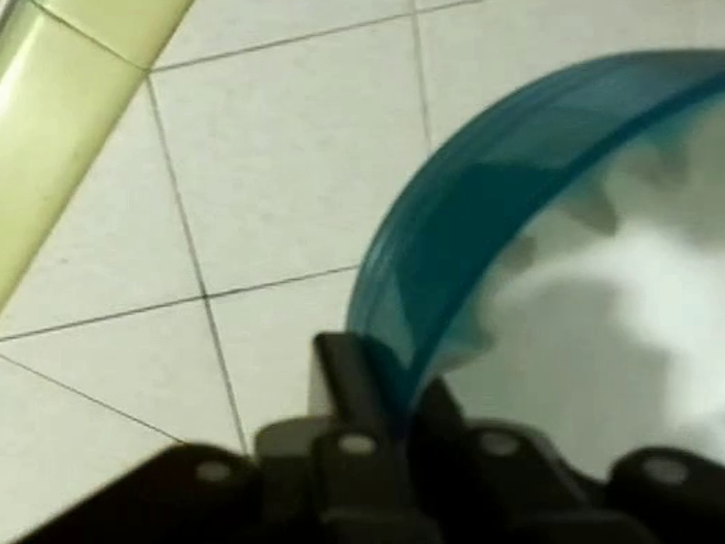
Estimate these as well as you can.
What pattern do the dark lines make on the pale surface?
a grid of tiles
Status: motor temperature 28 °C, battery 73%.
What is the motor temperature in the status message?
The motor temperature is 28 °C.
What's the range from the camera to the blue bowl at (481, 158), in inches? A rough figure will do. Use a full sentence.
The depth at the blue bowl at (481, 158) is 6 inches.
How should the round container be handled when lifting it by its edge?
Grip the rim firmly and keep it level so it doesn't tip or slip.
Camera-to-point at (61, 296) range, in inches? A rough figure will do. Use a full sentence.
The point at (61, 296) appears at a camera distance of 17 inches.
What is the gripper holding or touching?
The gripper's fingers are at the rim of a blue, see-through bowl-like container.
